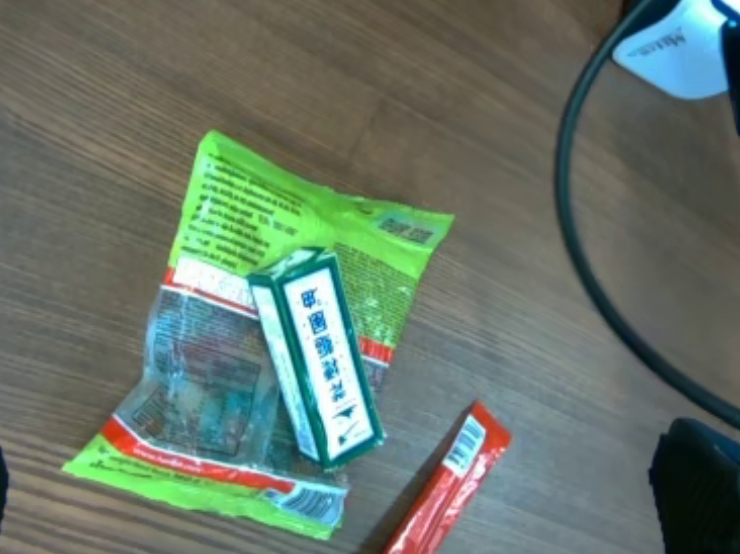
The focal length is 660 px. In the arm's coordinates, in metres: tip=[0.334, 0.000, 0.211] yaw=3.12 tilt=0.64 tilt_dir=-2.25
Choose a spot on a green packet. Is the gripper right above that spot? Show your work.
Green packet: pixel (195, 447)
Going straight down, the gripper lands at: (124, 310)
Gap right in the picture ≈ 0.026 m
Gap up in the picture ≈ -0.057 m
Picture right, in the arm's axes = (cos(yaw), sin(yaw)) = (cos(3.12), sin(3.12)) = (-1.000, 0.022)
Picture up, in the arm's axes = (-sin(yaw), cos(yaw)) = (-0.022, -1.000)
Move = gap right × picture right + gap up × picture up = 0.026 × (-1.000, 0.022) + (-0.057) × (-0.022, -1.000) = (-0.025, 0.058) m
Goal = tip + move = (0.334, 0.000) + (-0.025, 0.058) = (0.309, 0.058) m
Distance to move = √((-0.025)² + 0.058²) = 0.063 m
Lined up (within 0.02 m)? 0.063 ≥ 0.02, so no
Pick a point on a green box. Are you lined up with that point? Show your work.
Green box: pixel (298, 290)
Going straight down, the gripper lands at: (124, 310)
Gap right in the picture ≈ 0.066 m
Gap up in the picture ≈ 0.011 m
Picture right, in the arm's axes = (cos(yaw), sin(yaw)) = (cos(3.12), sin(3.12)) = (-1.000, 0.022)
Picture up, in the arm's axes = (-sin(yaw), cos(yaw)) = (-0.022, -1.000)
Move = gap right × picture right + gap up × picture up = 0.066 × (-1.000, 0.022) + 0.011 × (-0.022, -1.000) = (-0.066, -0.010) m
Goal = tip + move = (0.334, 0.000) + (-0.066, -0.010) = (0.268, -0.010) m
Distance to move = √((-0.066)² + (-0.010)²) = 0.067 m
Lined up (within 0.02 m)? 0.067 ≥ 0.02, so no
